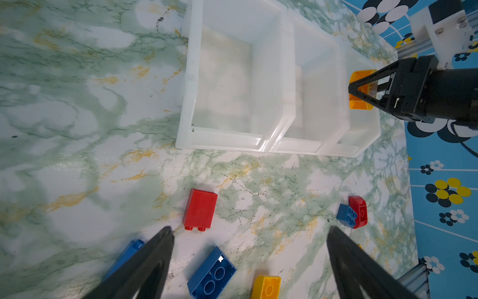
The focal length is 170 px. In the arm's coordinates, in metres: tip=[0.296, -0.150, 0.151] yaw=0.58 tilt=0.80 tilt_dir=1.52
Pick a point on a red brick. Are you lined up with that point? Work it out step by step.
Red brick: pixel (200, 208)
Spot straight below the gripper: (193, 199)
Gap right in the image ≈ 0.009 m
Gap up in the image ≈ -0.010 m
Image right, in the arm's axes = (cos(yaw), sin(yaw)) = (cos(0.58), sin(0.58)) = (0.836, 0.548)
Image up, in the arm's axes = (-sin(yaw), cos(yaw)) = (-0.548, 0.836)
Move = gap right * image right + gap up * image up = 0.009 * (0.836, 0.548) + (-0.010) * (-0.548, 0.836) = (0.013, -0.003) m
New position = tip + move = (0.296, -0.150) + (0.013, -0.003) = (0.309, -0.153) m
Length of the move = sqrt(0.013^2 + (-0.003)^2) = 0.013 m
Lined up (within 0.02 m)? 0.013 < 0.02, so yes
